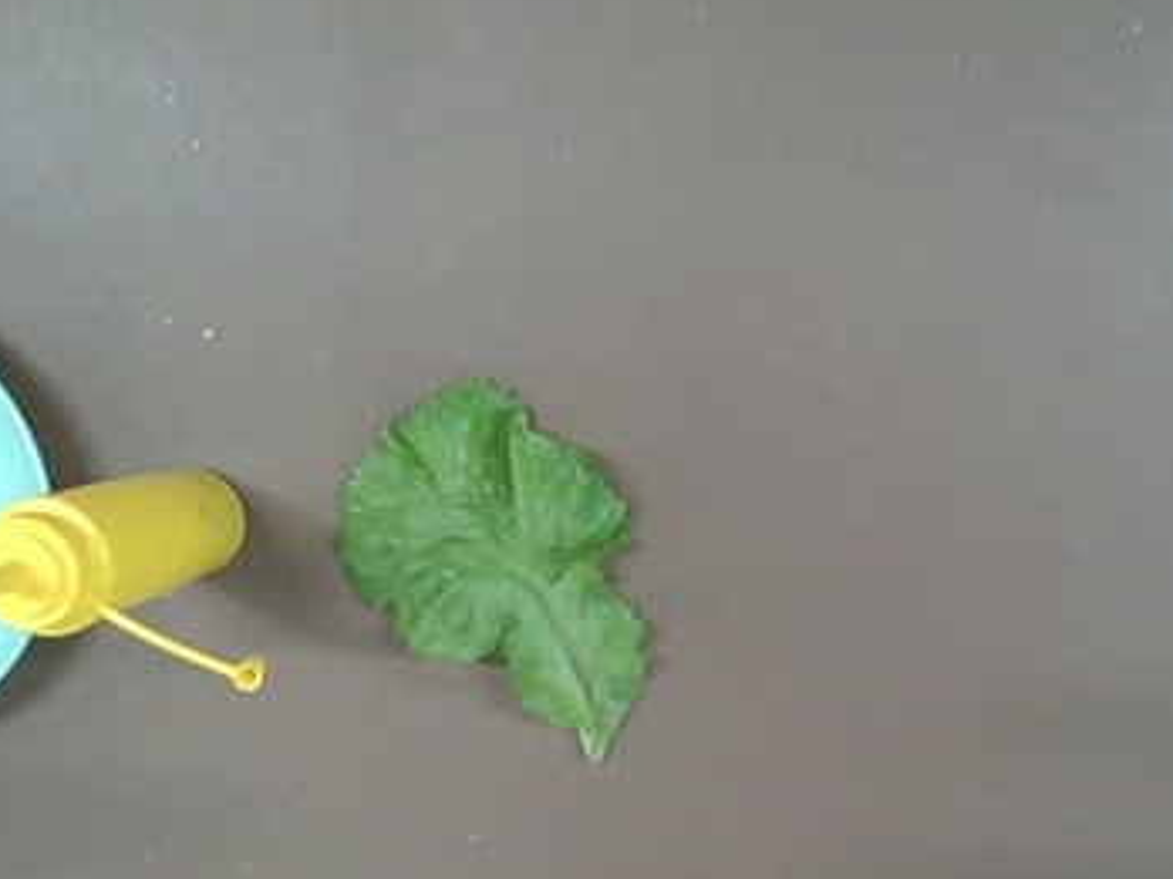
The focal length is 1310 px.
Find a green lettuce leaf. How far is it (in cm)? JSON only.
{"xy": [483, 527], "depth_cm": 55.5}
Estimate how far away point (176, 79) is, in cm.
53.4
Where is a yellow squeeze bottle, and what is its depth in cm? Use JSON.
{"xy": [65, 560], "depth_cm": 42.6}
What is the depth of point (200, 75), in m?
0.534
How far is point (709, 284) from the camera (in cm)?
54.1
